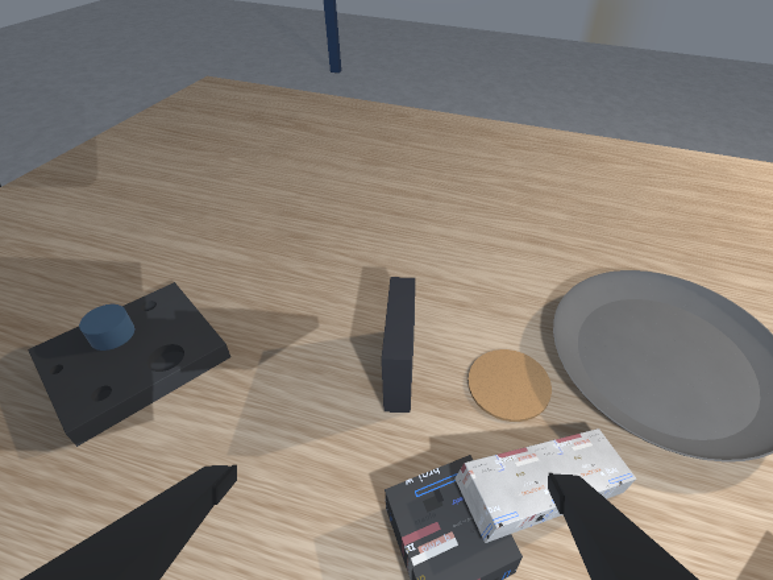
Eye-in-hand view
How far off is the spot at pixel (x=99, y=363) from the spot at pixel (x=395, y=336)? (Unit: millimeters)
298 millimeters
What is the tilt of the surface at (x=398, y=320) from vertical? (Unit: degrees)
90 degrees
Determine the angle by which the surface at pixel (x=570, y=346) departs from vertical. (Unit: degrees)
63 degrees
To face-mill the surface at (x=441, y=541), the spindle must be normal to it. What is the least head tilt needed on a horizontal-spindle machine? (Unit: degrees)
90 degrees
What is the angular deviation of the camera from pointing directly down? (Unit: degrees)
46 degrees
